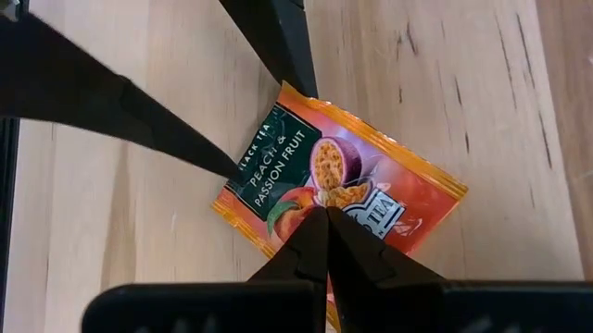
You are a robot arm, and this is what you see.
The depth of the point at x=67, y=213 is 5.9 inches.
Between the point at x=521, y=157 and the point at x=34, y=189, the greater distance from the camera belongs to the point at x=34, y=189.
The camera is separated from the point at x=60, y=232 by 6.0 inches.
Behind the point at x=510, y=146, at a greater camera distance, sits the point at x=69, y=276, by 2.0 inches.
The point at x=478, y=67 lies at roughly 4.1 inches from the camera.
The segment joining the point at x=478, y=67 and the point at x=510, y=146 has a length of 1.2 inches.
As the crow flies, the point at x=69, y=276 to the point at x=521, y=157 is 8.1 inches.
